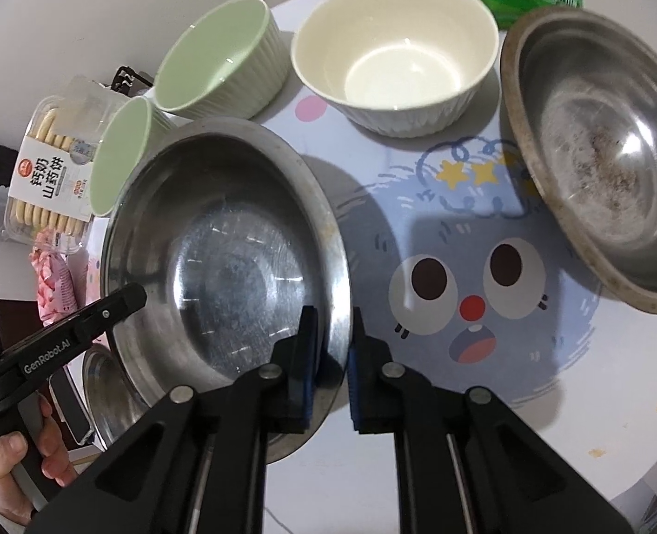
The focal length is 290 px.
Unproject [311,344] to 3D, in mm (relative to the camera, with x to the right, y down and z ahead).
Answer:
(-6, 27, 98)

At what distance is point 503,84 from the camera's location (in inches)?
3.60

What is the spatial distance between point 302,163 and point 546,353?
167mm

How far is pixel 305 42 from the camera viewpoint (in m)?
0.128

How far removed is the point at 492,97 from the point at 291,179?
0.473ft

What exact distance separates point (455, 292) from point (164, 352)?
0.194 metres

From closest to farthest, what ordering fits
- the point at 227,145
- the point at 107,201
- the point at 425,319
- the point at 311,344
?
the point at 311,344 → the point at 227,145 → the point at 425,319 → the point at 107,201

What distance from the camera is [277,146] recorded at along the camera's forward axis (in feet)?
0.365

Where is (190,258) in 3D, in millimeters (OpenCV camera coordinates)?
(-96, -5, 184)

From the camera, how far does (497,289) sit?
0.138 meters

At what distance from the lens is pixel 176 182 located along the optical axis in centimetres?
16.0

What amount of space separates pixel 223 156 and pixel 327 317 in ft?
0.349

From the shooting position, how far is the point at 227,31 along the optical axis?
0.177m

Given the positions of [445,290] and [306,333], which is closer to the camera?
[306,333]

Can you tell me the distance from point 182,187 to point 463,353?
200mm

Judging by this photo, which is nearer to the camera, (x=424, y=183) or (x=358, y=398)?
(x=358, y=398)

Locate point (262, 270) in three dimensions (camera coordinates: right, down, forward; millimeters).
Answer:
(-39, 2, 166)

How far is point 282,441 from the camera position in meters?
0.111

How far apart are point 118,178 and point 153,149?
14.8 cm

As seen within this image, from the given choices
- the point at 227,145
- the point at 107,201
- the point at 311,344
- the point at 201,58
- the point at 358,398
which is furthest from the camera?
the point at 107,201

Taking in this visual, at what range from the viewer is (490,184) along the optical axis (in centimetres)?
14.0

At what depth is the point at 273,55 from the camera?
0.156 meters
